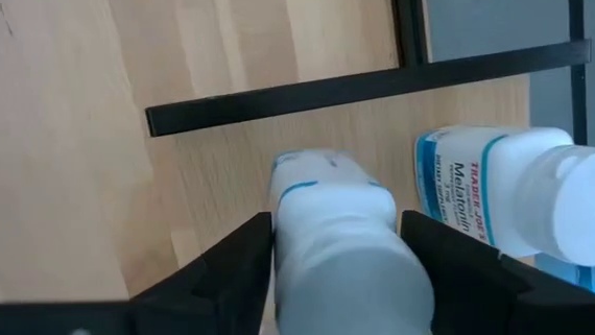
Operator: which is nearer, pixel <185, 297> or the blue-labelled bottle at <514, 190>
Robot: Going with pixel <185, 297>.
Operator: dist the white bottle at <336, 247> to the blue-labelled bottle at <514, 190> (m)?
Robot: Somewhere around 0.083 m.
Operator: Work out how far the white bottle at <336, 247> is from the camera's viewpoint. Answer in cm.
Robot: 7.3 cm from the camera.
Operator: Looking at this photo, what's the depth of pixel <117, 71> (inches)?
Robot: It's 11.0 in away.
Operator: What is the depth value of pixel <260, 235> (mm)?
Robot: Somewhere near 89 mm.
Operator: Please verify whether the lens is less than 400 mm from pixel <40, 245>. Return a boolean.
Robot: True
